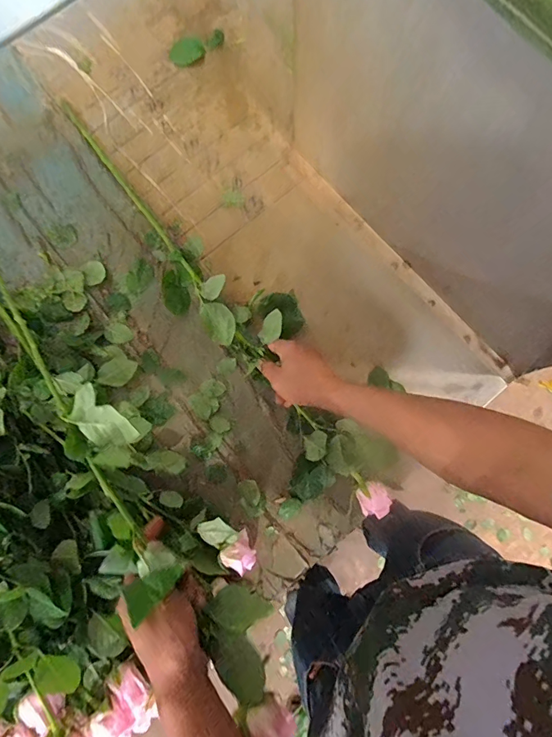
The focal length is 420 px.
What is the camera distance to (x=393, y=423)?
46.6 centimetres

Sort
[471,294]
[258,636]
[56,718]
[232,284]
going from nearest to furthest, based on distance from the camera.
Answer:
[56,718] → [471,294] → [232,284] → [258,636]

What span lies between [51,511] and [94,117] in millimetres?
618

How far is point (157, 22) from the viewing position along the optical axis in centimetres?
73.7

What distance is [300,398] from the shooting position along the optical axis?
0.530 m

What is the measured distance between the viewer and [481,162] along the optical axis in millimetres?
419

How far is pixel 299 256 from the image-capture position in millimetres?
669

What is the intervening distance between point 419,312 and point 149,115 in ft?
1.797

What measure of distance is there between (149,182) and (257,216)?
18.2cm

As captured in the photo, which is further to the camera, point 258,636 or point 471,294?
point 258,636

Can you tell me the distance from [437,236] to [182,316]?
0.375 m

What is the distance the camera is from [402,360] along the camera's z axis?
634mm

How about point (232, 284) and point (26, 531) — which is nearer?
point (26, 531)

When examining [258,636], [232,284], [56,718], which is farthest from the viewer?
[258,636]

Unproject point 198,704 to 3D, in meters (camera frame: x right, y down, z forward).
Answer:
(-0.066, 0.284, 0.359)

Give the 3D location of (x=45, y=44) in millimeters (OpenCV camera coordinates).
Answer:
(-393, -552, 722)

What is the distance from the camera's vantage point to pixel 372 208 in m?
0.623

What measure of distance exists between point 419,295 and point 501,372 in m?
0.164

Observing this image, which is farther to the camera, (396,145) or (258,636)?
(258,636)

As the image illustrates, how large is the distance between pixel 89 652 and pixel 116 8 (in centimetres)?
98.3

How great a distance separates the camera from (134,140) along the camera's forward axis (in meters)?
0.696

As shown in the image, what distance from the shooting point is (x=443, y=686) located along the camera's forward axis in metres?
0.312

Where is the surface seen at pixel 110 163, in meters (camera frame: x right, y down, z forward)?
(-0.269, -0.332, 0.690)
